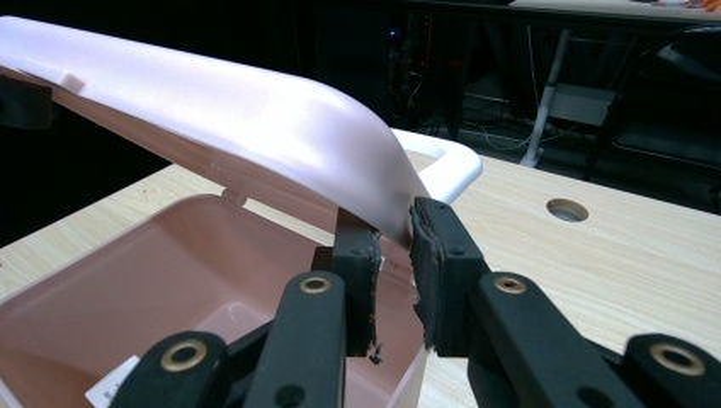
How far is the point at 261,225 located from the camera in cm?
27.2

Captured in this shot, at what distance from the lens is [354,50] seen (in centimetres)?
162.6

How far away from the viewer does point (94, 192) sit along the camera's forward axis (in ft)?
3.452

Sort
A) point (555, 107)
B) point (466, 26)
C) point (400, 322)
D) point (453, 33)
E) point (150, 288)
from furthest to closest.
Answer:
point (453, 33), point (555, 107), point (466, 26), point (150, 288), point (400, 322)

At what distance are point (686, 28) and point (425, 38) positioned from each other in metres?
1.263

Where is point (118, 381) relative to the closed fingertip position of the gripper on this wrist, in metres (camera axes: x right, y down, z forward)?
(-0.143, 0.090, 0.091)

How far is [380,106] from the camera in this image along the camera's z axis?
1781 millimetres

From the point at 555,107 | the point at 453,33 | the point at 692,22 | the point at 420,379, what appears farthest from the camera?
the point at 453,33

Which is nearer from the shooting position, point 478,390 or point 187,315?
point 478,390

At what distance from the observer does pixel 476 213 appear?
0.471 m

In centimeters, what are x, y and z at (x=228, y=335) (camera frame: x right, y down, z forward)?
(-11.7, 11.8, 33.0)

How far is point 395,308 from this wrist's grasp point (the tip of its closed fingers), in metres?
0.131

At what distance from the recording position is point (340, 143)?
3.41 inches

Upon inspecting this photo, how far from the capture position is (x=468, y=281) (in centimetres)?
7.5

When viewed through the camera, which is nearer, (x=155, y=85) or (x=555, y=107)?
(x=155, y=85)

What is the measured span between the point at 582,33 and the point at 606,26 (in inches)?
24.54

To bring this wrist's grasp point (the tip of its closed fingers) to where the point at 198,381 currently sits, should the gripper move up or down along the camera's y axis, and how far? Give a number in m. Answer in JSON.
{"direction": "down", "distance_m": 0.017}

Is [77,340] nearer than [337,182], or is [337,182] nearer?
[337,182]

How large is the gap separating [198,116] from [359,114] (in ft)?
0.130

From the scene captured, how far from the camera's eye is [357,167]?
3.49 inches

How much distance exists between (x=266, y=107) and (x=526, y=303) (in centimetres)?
6.8

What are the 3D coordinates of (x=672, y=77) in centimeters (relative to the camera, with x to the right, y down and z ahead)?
(80.6, -32.8, 94.1)

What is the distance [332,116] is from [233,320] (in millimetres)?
307

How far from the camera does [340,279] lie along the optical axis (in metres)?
0.073

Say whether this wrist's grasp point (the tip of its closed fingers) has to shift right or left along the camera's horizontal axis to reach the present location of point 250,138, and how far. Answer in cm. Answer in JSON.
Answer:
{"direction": "left", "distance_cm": 3.4}

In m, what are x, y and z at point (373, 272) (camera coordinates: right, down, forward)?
(0.003, 0.014, 0.078)

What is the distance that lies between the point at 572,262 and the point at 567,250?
1.8 cm
